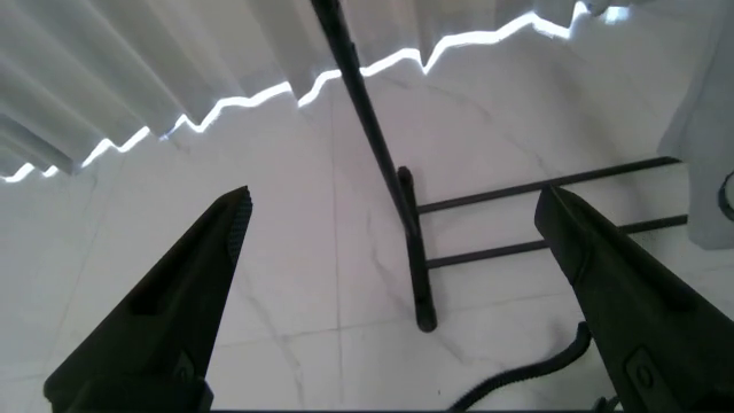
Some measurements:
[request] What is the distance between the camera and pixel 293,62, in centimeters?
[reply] 117.4
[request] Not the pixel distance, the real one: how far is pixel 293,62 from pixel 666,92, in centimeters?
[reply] 102.4
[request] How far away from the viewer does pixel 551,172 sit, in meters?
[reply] 0.875
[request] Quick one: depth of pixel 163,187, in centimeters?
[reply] 119.2
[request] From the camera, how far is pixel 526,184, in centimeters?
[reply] 87.6
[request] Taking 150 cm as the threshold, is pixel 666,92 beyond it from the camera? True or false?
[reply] false
